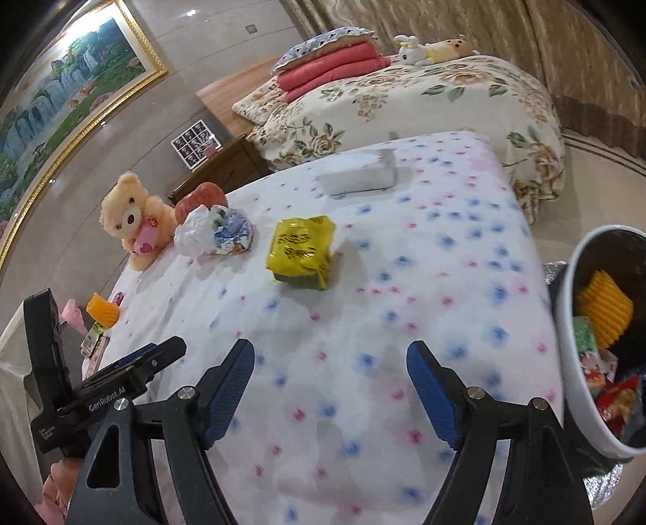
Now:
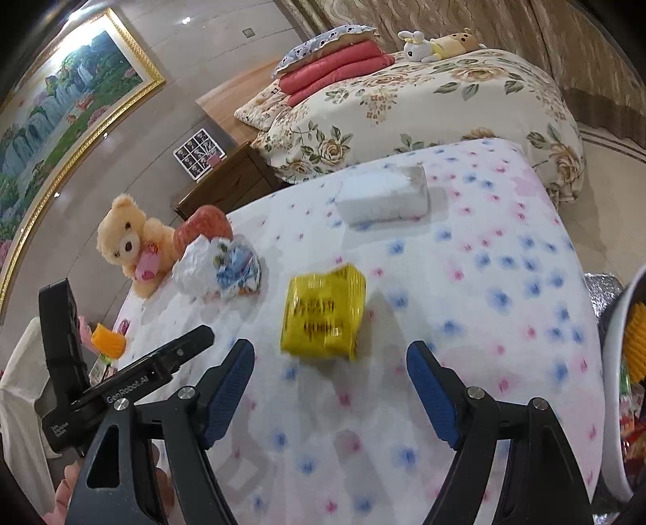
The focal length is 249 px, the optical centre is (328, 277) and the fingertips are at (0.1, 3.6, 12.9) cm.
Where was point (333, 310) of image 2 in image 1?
[309, 241]
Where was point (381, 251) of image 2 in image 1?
[352, 212]
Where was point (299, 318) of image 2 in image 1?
[282, 246]
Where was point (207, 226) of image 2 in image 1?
[207, 198]
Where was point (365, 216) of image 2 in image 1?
[342, 188]
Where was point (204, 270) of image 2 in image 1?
[203, 232]
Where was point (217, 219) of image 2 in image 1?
[215, 194]
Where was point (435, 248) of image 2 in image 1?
[395, 208]
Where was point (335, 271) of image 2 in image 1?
[313, 218]
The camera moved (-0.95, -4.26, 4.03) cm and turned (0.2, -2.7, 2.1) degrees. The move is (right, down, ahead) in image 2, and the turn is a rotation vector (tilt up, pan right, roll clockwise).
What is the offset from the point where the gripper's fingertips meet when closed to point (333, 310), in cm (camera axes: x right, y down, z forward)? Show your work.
In image 1: (309, 241)
Lens distortion: small
Without the rotation = (309, 241) rotated by (-0.2, 2.7, -2.1) degrees = (319, 242)
Parallax in y = 242 - 310 = -68 px
Pixels from centre = 242 - 277 = -35 px
Depth = (focal length × move down - pixels from centre × move ahead) / parallax = (249 × (-4.26) - (-35) × 4.03) / (-68) = (-1060.74 - (-141.05)) / (-68) = -919.69 / (-68) = 13.5 cm
Right of the camera = (x - centre x) × depth / focal length = (333 - 328) × 13.5 / 249 = 0.3 cm
Down from the camera = (y - centre y) × depth / focal length = (310 - 277) × 13.5 / 249 = 1.8 cm
Offset = (right, down, depth) - fingertips = (0.3, 1.8, 13.5) - (0.1, 3.6, 12.9) = (0.2, -1.8, 0.6) cm
Is that point where the fingertips would close? maybe
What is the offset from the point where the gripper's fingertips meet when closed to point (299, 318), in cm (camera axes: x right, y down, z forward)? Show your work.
In image 1: (282, 246)
Lens distortion: small
Without the rotation = (282, 246) rotated by (-0.2, 2.7, -2.1) degrees = (293, 249)
Parallax in y = 249 - 318 = -69 px
Pixels from centre = 249 - 277 = -28 px
Depth = (focal length × move down - pixels from centre × move ahead) / parallax = (249 × (-4.26) - (-28) × 4.03) / (-69) = (-1060.74 - (-112.84)) / (-69) = -947.9 / (-69) = 13.7 cm
Right of the camera = (x - centre x) × depth / focal length = (299 - 328) × 13.7 / 249 = -1.6 cm
Down from the camera = (y - centre y) × depth / focal length = (318 - 277) × 13.7 / 249 = 2.3 cm
Offset = (right, down, depth) - fingertips = (-1.6, 2.3, 13.7) - (0.1, 3.6, 12.9) = (-1.7, -1.3, 0.8) cm
Is that point where the fingertips would close? maybe
